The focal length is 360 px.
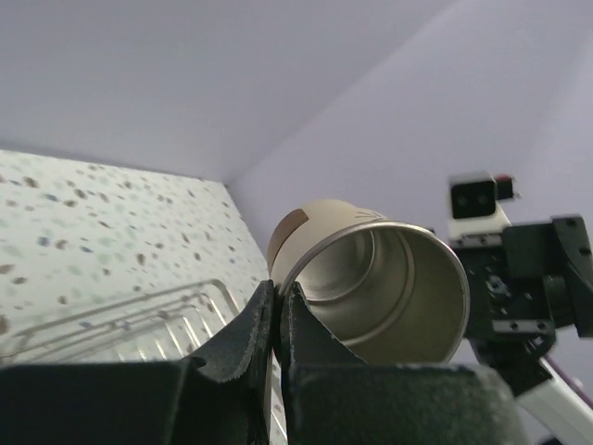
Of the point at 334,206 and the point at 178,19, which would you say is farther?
the point at 178,19

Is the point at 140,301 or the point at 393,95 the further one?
the point at 393,95

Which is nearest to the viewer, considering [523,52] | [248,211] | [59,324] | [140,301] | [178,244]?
[59,324]

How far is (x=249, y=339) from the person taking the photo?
0.086m

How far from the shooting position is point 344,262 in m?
0.189

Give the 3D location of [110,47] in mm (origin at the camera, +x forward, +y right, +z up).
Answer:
(467, -251, 232)

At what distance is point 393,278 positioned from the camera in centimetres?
17.6

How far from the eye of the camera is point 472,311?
0.324 m

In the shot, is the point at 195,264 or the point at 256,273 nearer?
the point at 195,264

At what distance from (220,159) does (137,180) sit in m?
0.232

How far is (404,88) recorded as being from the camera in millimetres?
854

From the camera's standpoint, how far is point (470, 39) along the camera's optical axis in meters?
0.792

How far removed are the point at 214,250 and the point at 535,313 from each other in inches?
24.31

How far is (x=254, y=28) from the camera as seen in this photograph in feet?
1.871

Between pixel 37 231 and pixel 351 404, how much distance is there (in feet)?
1.876

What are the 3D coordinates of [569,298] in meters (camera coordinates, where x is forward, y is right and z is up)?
(0.285, 0.213, -0.058)

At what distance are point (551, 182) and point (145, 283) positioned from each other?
31.46 inches

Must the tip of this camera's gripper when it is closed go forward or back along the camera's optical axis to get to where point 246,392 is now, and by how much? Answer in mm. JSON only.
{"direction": "back", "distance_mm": 99}

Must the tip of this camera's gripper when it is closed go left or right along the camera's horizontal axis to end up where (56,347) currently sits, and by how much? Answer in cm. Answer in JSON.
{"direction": "left", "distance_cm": 27.9}

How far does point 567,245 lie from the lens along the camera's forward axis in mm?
300

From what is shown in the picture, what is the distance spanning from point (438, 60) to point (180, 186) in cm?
65.6

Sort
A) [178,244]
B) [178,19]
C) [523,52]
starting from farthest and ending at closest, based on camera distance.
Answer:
[523,52], [178,244], [178,19]

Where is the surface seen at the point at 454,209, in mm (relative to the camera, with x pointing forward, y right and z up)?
(364, 154, 16)

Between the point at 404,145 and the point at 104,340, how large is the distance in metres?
0.720

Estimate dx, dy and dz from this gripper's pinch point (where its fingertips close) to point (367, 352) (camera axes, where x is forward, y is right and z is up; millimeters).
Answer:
(17, 38, -34)

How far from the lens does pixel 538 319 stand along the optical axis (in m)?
0.313

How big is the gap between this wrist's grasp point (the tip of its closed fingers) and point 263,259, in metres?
0.811
